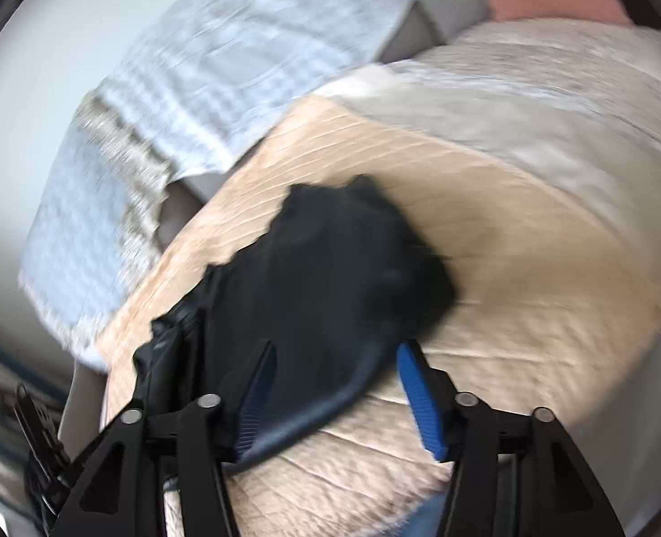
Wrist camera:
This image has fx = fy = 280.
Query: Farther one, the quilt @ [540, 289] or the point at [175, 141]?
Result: The point at [175, 141].
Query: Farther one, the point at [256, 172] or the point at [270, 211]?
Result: The point at [256, 172].
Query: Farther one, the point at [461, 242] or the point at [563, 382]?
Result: The point at [461, 242].
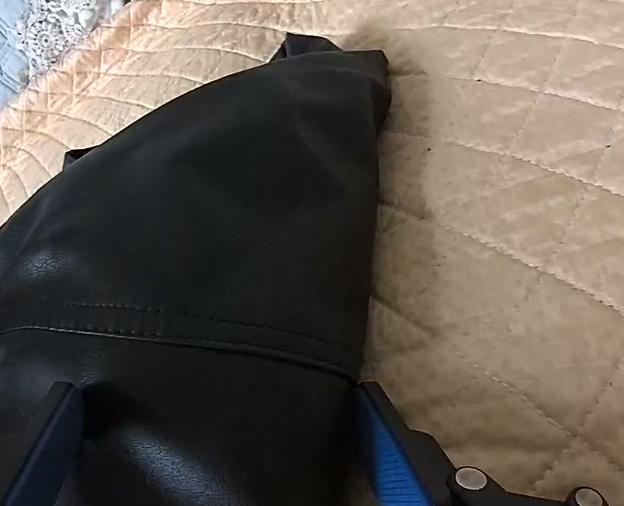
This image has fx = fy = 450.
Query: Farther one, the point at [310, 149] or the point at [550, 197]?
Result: The point at [310, 149].
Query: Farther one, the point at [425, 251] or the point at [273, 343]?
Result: The point at [425, 251].
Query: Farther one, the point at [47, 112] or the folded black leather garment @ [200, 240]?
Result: The point at [47, 112].
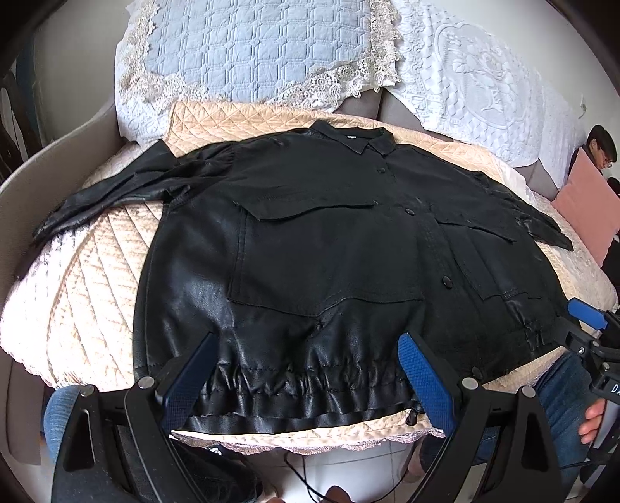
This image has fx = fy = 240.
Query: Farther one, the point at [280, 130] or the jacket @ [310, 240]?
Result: The point at [280, 130].
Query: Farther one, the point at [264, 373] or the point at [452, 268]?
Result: The point at [452, 268].
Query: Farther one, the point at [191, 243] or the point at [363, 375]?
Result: The point at [191, 243].
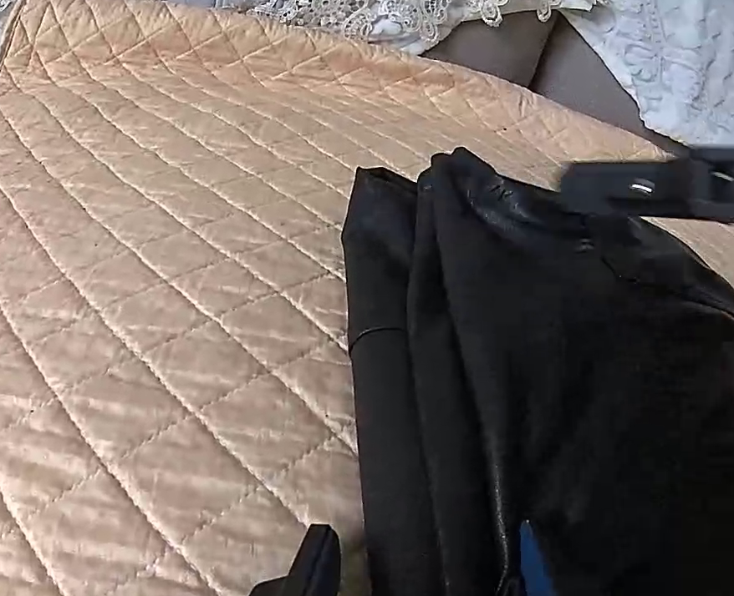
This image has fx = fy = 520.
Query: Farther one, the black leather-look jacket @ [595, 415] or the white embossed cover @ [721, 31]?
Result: The white embossed cover.
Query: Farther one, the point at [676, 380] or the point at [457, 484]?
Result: The point at [676, 380].
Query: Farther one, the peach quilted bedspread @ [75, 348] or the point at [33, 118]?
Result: The point at [33, 118].
